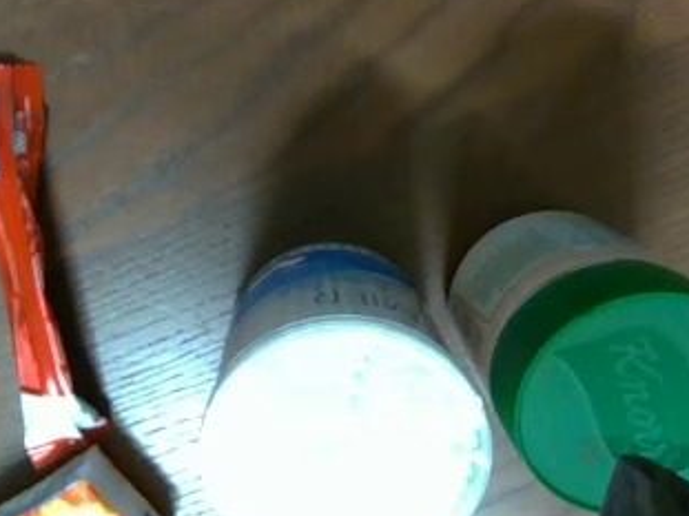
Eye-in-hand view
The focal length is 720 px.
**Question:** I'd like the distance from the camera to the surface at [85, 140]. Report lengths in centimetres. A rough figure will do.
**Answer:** 25 cm

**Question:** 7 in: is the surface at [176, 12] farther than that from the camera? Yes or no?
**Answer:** Yes

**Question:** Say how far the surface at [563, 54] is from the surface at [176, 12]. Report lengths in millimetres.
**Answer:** 131 mm

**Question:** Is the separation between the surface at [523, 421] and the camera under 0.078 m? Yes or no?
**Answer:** No

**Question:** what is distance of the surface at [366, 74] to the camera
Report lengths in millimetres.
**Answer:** 250 mm

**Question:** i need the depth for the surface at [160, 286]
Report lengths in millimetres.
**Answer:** 267 mm

